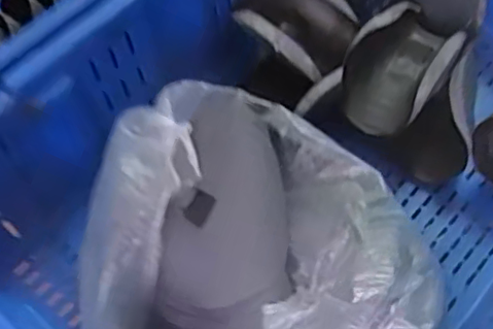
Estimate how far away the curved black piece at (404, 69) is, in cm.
63.9
